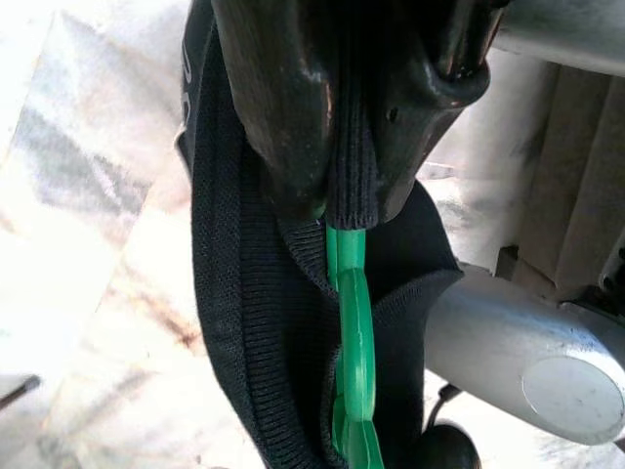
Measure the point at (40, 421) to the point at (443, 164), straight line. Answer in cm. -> 117.2 cm
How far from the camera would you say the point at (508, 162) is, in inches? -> 35.9 in
